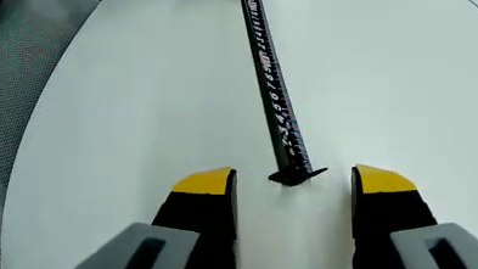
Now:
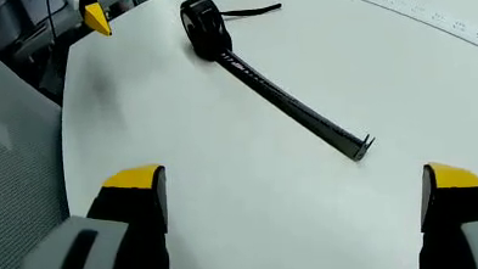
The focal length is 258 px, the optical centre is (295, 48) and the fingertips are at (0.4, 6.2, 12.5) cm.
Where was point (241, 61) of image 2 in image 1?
[260, 1]
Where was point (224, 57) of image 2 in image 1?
out of view
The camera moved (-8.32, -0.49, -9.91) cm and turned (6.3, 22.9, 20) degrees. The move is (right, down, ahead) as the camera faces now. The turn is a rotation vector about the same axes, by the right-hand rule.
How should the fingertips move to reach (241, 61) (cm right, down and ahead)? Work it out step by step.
In image 1: (260, 1)
Lens distortion: small
Without the rotation = (260, 1) rotated by (-6.3, -22.9, -20) degrees = (134, 61)
Parallax in x = 134 − 241 = -107 px
Pixels from centre = 134 − 295 = -161 px
Depth = (focal length × move right − pixels from centre × move ahead) ÷ parallax = (258 × (-8.32) − (-161) × (-9.91)) ÷ (-107) = (-2146.56 − 1595.51) ÷ (-107) = -3742.07 ÷ (-107) = 35.0 cm
Right of the camera ≈ -7.5 cm
Down from the camera ≈ 1.8 cm
From the fingertips = (right, down, depth) − fingertips = (-7.5, 1.8, 35.0) − (0.4, 6.2, 12.5) = (-7.9, -4.4, 22.5) cm
If I closed now, would that point be between the fingertips? no
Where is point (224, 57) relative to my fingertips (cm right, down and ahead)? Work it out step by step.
In image 1: out of view, so can't triangulate
Depth by eye ≈ 35.9 cm
Right of the camera ≈ -10.2 cm
Down from the camera ≈ 1.4 cm
From the fingertips = (right, down, depth) − fingertips = (-10.2, 1.4, 35.9) − (0.4, 6.2, 12.5) = (-10.6, -4.8, 23.4) cm
If I closed now, would that point be between the fingertips? no
